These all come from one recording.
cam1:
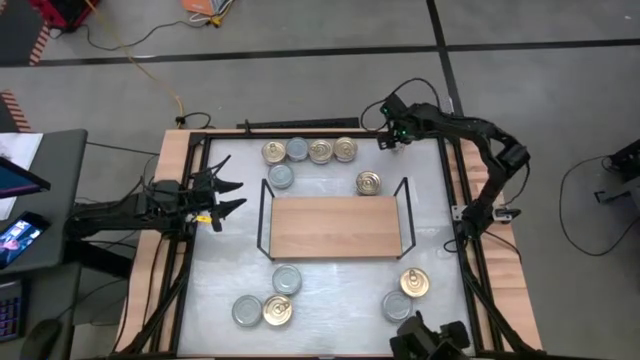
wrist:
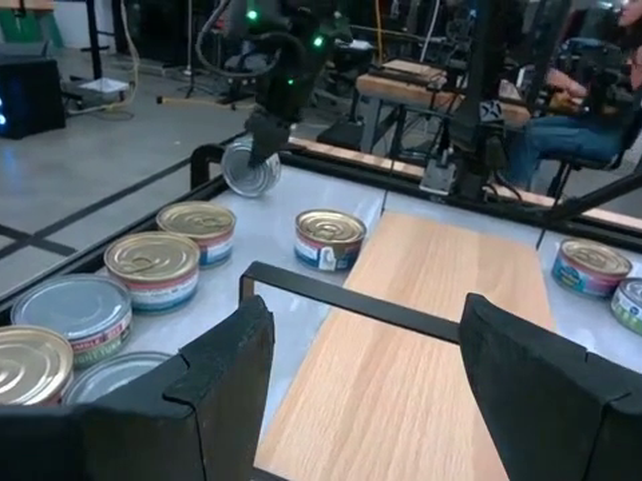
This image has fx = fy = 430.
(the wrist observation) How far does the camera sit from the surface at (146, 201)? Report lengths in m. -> 2.83
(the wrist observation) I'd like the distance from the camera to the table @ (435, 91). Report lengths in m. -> 2.13
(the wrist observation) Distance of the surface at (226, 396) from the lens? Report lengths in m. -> 0.07
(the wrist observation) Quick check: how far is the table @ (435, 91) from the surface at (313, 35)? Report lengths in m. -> 1.77
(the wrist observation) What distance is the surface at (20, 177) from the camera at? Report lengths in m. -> 2.90
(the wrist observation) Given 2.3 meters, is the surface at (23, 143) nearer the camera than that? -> No
